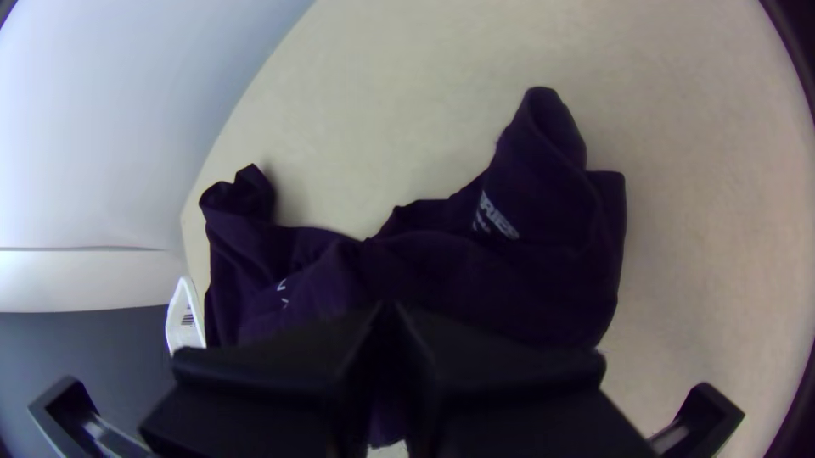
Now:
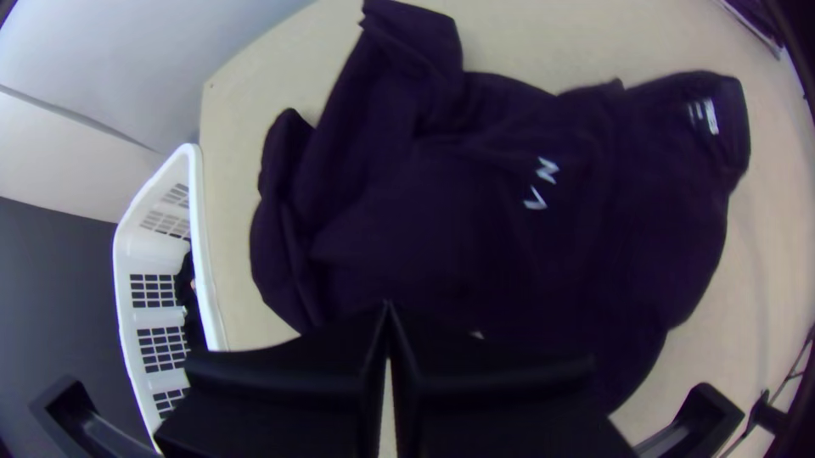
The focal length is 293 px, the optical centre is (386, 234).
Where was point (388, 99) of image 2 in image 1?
[241, 292]
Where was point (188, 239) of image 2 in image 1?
hidden
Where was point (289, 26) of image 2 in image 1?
[209, 168]
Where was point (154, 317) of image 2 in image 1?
hidden
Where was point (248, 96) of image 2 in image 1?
[203, 242]
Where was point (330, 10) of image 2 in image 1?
[226, 150]
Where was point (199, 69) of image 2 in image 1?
[179, 193]
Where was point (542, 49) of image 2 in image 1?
[356, 174]
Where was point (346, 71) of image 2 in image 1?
[213, 273]
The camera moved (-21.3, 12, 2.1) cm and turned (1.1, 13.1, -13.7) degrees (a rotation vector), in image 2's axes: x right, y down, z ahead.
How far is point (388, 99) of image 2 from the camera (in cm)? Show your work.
Match in image 1: (241, 292)
Lens distortion: too large to triangulate
Estimated depth ≈ 20.2 cm
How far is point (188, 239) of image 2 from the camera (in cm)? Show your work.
Match in image 1: hidden, so can't triangulate
Estimated depth ≈ 57.8 cm
